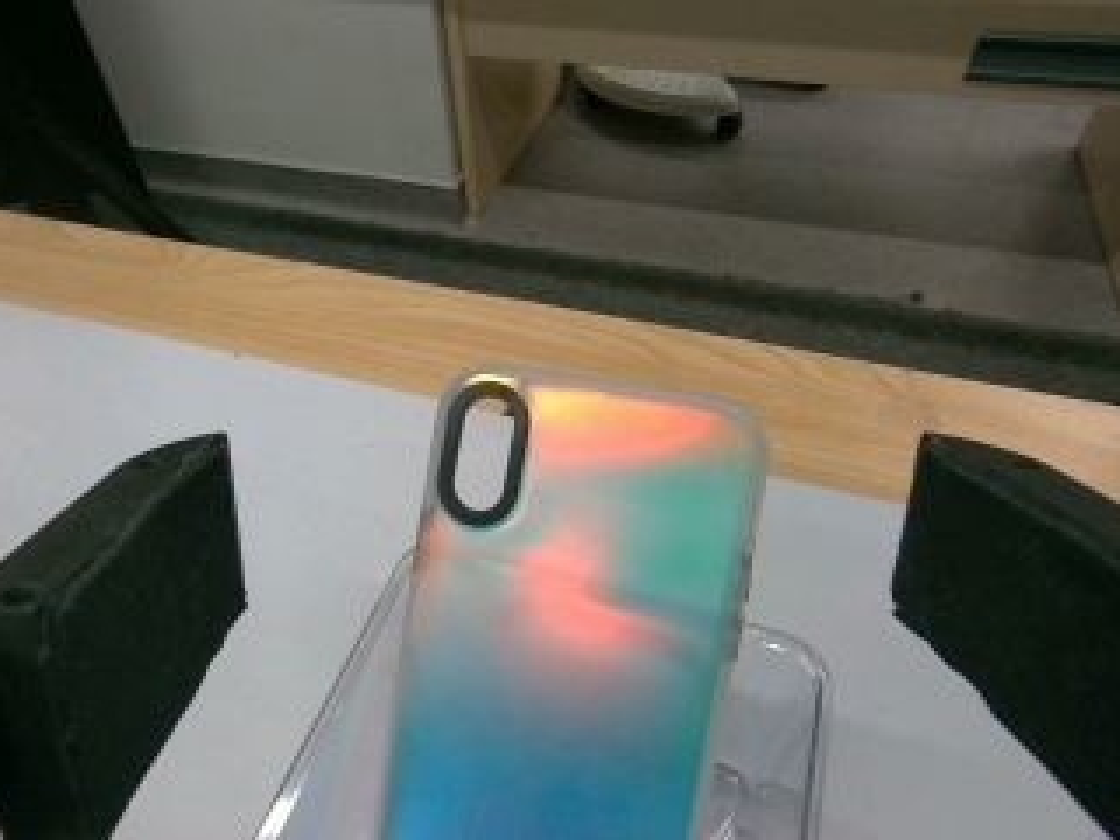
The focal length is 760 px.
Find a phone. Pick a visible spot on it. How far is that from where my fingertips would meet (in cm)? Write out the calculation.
Where the fingertips would meet: at (558, 462), depth ≈ 11.2 cm
Phone: at (579, 579), depth ≈ 16.4 cm
Forward = object depth - fingertip depth = 16.4 - 11.2 = 5.2 cm
Right of the fingertips ≈ 0.8 cm
Down from the fingertips ≈ 2.8 cm
Straight-line distance = √(forward² + right² + down²) = √(5.2² + 0.8² + 2.8²) = 6.0 cm
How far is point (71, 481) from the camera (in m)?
0.31
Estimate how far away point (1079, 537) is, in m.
0.07
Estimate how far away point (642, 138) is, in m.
1.71
